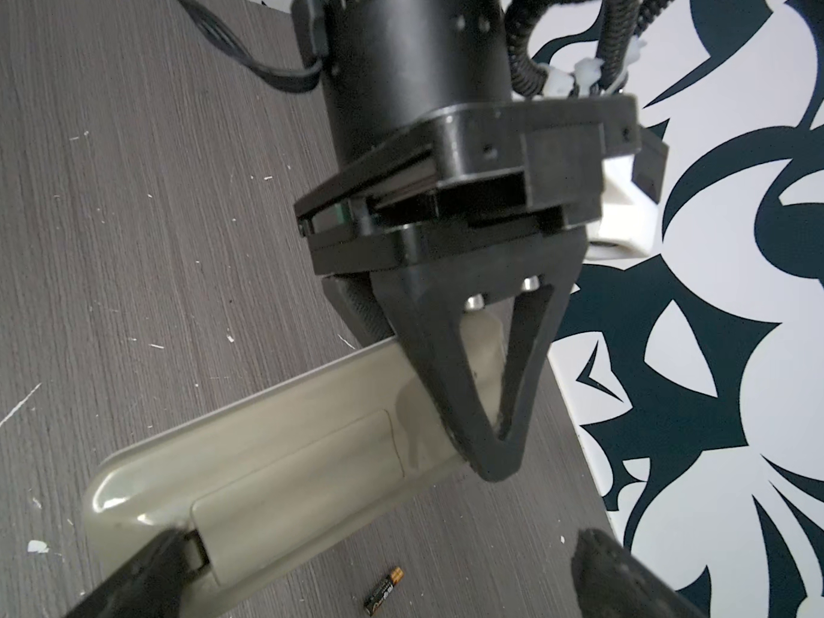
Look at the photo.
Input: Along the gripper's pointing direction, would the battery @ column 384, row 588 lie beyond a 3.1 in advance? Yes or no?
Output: yes
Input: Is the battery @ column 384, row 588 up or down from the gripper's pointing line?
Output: down
